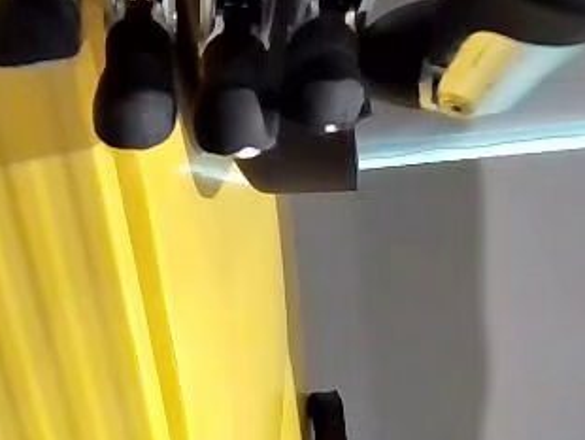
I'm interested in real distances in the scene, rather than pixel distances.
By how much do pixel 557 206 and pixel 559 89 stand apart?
16.3 cm

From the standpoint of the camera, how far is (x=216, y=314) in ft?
0.673

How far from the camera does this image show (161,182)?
15.2 centimetres

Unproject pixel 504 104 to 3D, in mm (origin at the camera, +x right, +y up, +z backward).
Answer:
(32, 18, -98)

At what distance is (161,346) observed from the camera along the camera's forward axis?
15.9 centimetres

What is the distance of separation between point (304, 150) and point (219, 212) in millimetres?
69

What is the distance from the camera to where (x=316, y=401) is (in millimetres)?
594

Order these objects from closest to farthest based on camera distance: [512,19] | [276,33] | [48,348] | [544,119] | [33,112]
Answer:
[512,19] < [276,33] < [33,112] < [48,348] < [544,119]

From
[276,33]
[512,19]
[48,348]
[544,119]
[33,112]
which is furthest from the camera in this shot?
[544,119]

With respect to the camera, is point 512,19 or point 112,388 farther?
point 112,388

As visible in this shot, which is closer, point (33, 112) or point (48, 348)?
point (33, 112)

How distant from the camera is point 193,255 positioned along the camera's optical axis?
180 millimetres

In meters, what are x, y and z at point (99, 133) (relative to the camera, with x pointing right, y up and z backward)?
(-0.031, 0.014, -0.090)

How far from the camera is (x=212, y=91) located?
0.297ft

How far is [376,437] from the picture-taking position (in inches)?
40.51

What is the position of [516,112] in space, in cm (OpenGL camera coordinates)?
(30.1, 15.0, -87.7)

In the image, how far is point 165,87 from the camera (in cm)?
9.1

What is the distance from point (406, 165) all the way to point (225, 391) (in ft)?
2.402

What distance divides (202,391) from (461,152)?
2.548ft

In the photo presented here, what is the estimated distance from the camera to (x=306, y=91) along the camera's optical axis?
0.325 ft

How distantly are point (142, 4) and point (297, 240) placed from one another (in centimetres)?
84.5

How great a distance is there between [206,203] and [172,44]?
98 millimetres

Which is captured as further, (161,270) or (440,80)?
(161,270)
